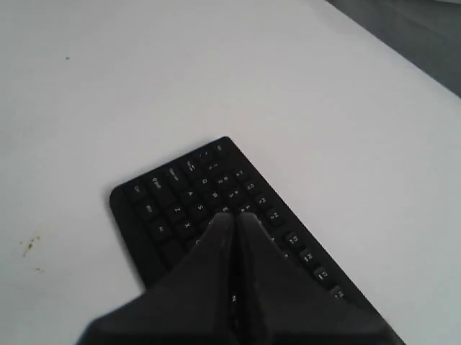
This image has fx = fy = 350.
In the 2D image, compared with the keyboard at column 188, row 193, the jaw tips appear lower.
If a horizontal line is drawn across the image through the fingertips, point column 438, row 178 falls above it.
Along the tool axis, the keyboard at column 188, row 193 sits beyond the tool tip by 0.207 m.
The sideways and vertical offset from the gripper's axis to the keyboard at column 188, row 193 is 0.040 m left and 0.078 m down.
